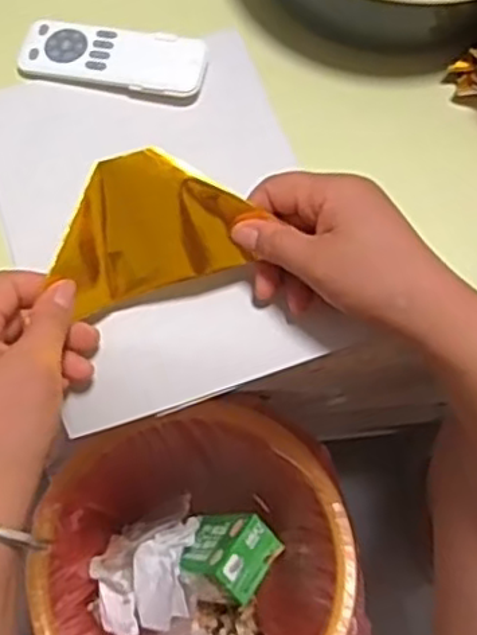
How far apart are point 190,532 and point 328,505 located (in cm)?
14.2

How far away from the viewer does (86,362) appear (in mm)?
434

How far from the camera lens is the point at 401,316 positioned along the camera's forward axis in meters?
0.39

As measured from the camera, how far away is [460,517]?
1.533 feet

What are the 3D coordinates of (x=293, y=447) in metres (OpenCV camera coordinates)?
(0.046, 0.106, 0.658)

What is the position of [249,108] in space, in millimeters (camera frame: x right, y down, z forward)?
(7, -142, 513)

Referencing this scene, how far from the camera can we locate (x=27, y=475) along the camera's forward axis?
1.233ft

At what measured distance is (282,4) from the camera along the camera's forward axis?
53.4 centimetres

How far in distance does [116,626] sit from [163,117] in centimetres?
43.6

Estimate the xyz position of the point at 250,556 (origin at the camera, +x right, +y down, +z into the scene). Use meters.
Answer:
(0.010, 0.201, 0.682)

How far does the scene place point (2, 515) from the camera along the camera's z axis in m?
0.37

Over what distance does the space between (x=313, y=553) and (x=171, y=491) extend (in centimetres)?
14.4

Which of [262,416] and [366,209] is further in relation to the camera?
[262,416]

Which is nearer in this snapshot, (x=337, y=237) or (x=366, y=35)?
(x=337, y=237)

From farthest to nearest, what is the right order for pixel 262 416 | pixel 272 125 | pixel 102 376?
pixel 262 416, pixel 272 125, pixel 102 376

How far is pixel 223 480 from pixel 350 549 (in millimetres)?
135

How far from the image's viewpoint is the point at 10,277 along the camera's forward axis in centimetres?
40.5

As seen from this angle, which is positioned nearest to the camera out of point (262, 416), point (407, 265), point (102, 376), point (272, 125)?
point (407, 265)

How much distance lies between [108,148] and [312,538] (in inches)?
14.56

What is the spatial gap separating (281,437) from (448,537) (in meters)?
0.20

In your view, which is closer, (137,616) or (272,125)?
(272,125)

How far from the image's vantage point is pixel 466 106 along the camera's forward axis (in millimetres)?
512

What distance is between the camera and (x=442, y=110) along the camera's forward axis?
1.693 feet
